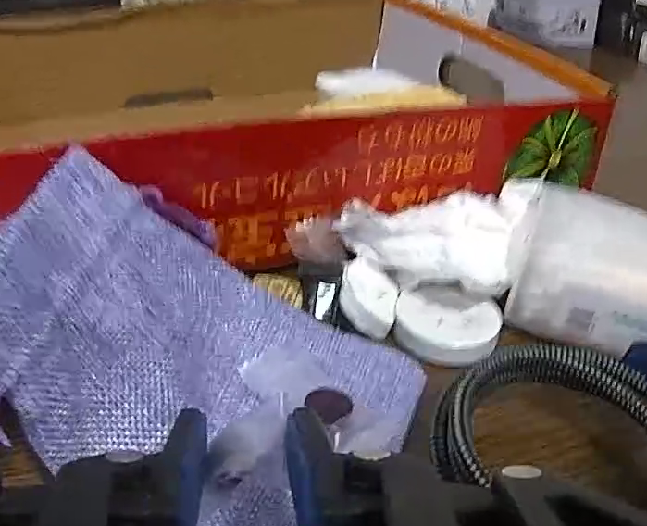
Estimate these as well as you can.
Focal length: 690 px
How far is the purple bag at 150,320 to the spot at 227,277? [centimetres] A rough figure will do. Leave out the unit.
4
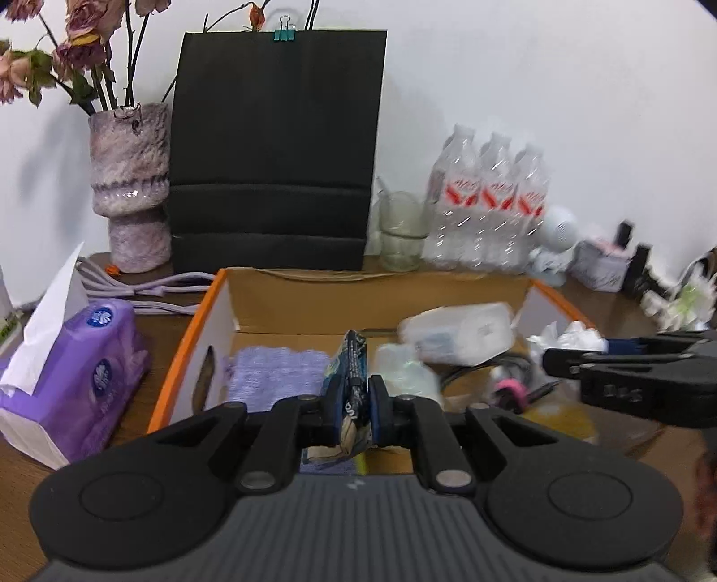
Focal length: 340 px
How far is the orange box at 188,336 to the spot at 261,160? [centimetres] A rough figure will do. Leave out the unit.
24
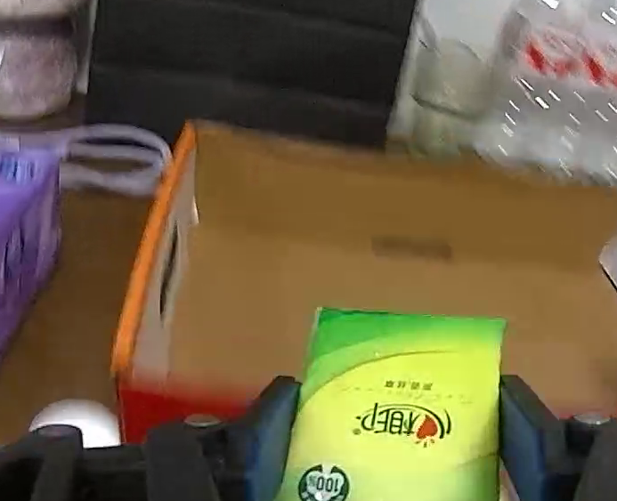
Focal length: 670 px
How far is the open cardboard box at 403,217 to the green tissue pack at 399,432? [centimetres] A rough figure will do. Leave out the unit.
33
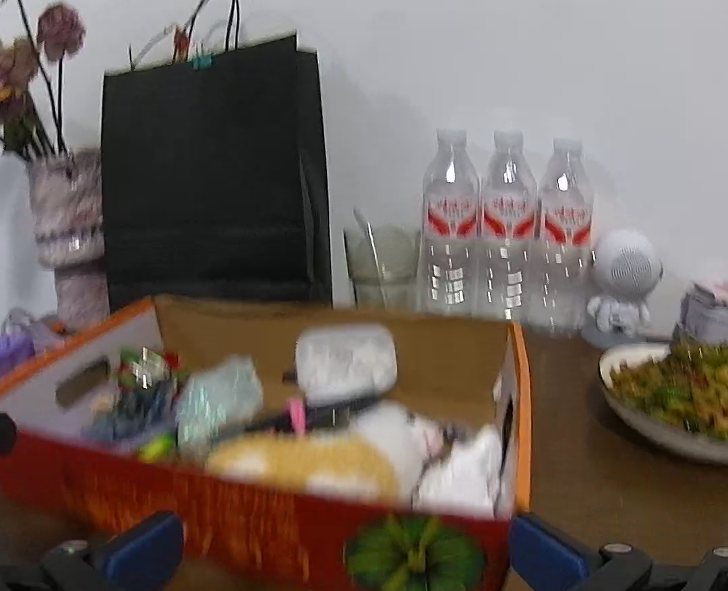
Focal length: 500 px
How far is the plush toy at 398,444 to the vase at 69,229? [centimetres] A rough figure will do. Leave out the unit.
51
